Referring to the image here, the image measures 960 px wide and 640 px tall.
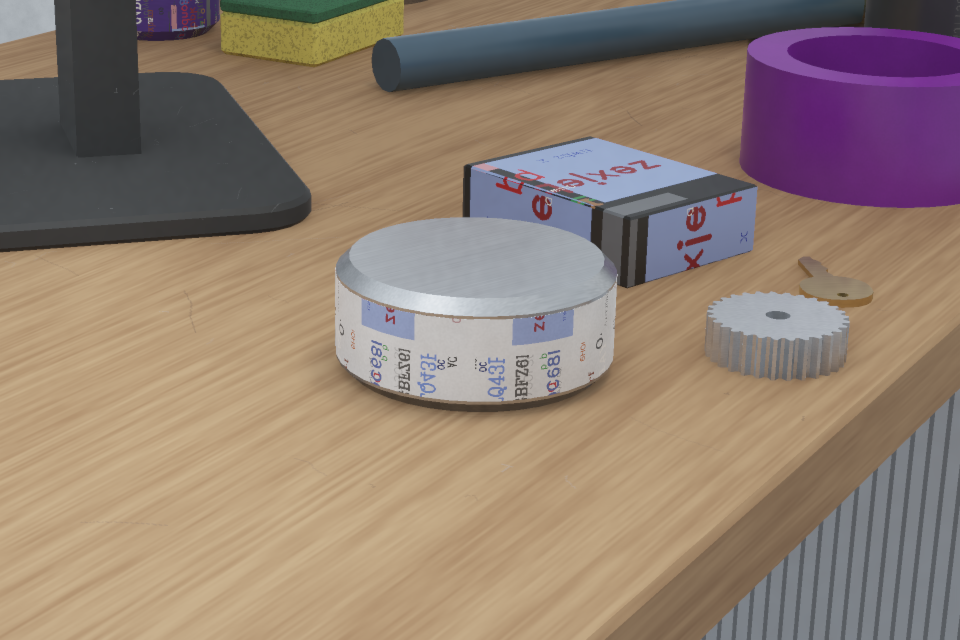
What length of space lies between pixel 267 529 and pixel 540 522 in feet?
0.23

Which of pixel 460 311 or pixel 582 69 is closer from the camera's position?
pixel 460 311

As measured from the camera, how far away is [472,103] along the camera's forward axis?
929 millimetres

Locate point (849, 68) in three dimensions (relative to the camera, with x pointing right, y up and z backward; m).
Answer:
(0.157, 0.107, -0.864)

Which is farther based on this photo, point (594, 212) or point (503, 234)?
point (594, 212)

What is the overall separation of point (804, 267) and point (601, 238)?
2.94 inches

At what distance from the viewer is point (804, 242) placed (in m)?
0.75

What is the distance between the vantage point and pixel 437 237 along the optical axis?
2.059 ft

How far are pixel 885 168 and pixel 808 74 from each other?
1.85 inches

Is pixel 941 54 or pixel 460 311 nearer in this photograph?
pixel 460 311

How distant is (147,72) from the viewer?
971mm

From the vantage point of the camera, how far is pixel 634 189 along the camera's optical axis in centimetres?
71.5

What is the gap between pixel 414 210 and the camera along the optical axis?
0.77 meters

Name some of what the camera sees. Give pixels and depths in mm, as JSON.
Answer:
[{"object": "gear", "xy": [776, 336], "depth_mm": 615}, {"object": "box", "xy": [619, 204], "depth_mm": 698}]

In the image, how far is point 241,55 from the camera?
1.01 meters

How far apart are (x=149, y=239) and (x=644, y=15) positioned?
14.51 inches

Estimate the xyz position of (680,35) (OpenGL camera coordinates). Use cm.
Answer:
(10.1, 14.4, -102.5)

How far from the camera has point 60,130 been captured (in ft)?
2.73
